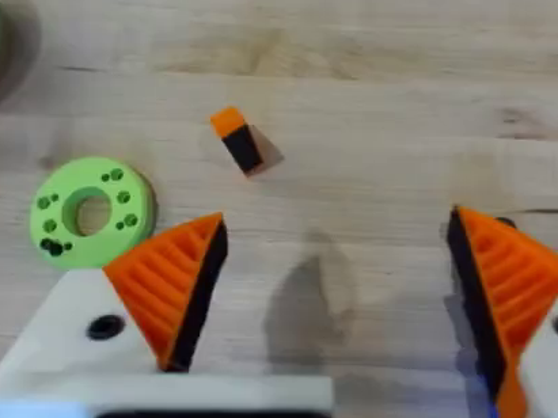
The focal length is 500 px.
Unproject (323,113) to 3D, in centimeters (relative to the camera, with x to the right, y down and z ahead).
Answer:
(3.7, -7.9, 40.4)

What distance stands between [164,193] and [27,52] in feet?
0.592

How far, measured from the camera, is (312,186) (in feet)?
1.283

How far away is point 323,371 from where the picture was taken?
1.183 feet

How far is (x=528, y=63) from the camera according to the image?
0.394 m

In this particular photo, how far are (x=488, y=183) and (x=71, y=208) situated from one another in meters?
0.322

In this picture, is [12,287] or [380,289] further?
[12,287]

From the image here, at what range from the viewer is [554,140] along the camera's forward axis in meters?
0.378

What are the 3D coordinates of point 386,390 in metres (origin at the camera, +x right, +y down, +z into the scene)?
(0.077, 0.129, 0.353)

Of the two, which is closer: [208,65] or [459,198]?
[459,198]

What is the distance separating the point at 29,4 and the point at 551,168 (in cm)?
46.7

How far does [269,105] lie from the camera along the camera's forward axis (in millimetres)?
410

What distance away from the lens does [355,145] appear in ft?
1.295

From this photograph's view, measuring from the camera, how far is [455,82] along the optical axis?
397 millimetres

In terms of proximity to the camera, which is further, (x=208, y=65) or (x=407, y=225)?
(x=208, y=65)

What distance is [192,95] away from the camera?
42.0 cm

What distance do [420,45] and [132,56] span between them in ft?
0.804

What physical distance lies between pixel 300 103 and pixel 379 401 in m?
0.237

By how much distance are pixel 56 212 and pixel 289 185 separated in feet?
0.574

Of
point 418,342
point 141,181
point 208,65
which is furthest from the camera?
point 208,65

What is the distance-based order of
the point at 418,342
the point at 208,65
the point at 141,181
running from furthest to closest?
the point at 208,65
the point at 141,181
the point at 418,342

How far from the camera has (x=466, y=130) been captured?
387 mm

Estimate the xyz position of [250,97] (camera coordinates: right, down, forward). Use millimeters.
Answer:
(-23, -93, 414)
